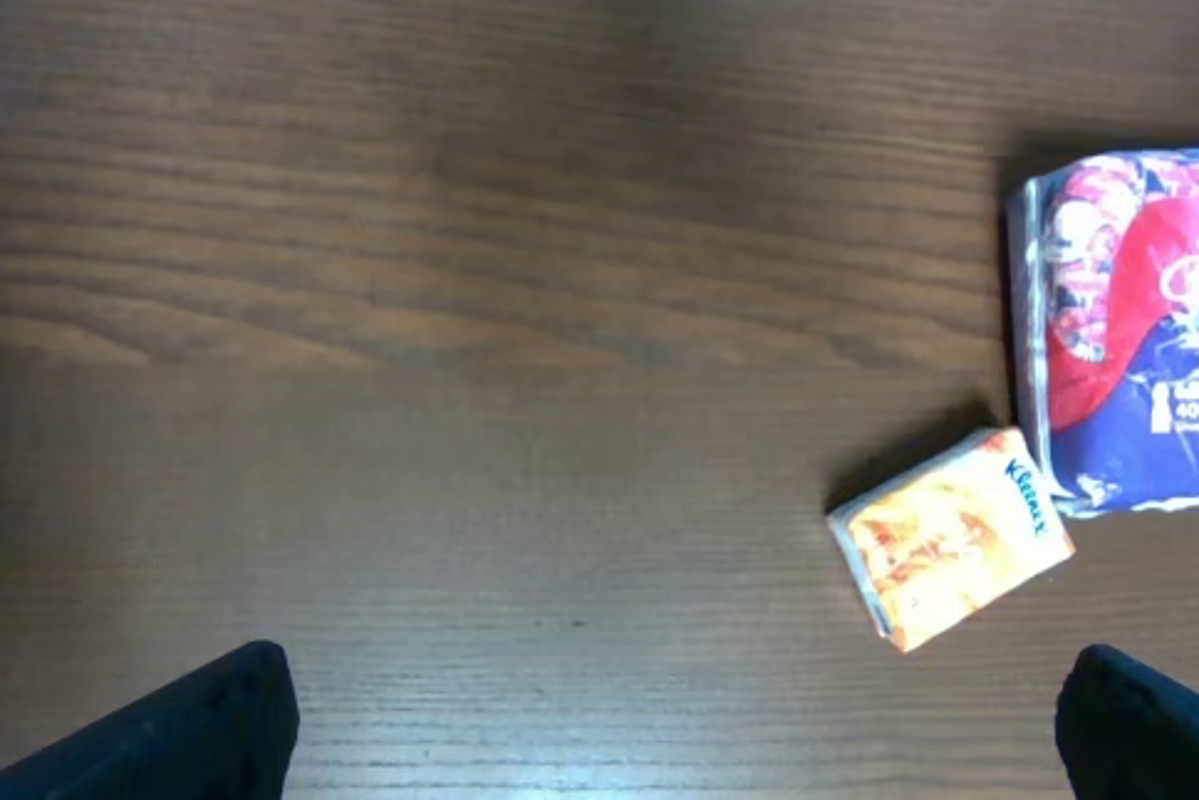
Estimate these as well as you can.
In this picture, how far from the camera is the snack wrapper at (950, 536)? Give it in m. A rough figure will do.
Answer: Maybe 0.28 m.
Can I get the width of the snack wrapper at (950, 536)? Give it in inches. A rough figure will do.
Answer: Something like 3 in.
